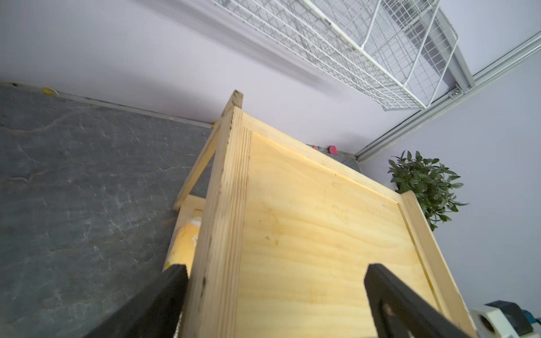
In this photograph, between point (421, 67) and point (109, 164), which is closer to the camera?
point (109, 164)

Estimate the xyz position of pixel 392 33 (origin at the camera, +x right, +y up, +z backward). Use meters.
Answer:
(0.234, 0.244, -0.371)

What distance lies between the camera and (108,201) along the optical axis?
26.2 centimetres

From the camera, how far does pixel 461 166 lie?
1.973 feet

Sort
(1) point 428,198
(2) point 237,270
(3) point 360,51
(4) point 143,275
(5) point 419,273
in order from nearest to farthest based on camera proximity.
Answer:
(2) point 237,270 < (3) point 360,51 < (5) point 419,273 < (4) point 143,275 < (1) point 428,198

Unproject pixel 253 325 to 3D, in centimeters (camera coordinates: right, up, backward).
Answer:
(-1.0, -7.5, -9.5)

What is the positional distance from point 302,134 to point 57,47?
0.520 meters

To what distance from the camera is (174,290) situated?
8.2cm

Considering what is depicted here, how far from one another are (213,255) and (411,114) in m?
0.833

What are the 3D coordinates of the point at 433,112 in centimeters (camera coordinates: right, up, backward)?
(54.9, 17.5, -64.9)

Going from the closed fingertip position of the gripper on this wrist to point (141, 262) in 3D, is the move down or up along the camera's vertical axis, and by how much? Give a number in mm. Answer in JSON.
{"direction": "down", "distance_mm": 69}

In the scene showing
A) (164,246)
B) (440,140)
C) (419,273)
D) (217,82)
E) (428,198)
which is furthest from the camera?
(440,140)

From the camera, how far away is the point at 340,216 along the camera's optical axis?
18.7 cm

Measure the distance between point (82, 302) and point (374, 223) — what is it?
33.8 cm

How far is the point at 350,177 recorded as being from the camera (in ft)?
0.763

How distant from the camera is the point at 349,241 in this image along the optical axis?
178mm

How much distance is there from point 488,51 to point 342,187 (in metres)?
0.629

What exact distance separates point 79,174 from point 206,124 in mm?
233

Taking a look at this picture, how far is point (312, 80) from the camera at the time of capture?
441mm

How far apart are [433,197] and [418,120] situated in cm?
33.9

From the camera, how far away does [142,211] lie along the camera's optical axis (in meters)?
0.280

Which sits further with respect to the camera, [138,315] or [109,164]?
[109,164]

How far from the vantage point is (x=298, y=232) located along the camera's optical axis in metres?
0.146

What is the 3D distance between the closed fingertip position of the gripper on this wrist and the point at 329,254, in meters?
0.077

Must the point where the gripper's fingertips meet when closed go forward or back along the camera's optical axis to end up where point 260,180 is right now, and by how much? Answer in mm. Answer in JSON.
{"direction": "forward", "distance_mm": 51}

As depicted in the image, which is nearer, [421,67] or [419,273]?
[419,273]

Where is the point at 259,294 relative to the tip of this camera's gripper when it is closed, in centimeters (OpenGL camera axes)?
(-0.8, -1.5, -0.9)
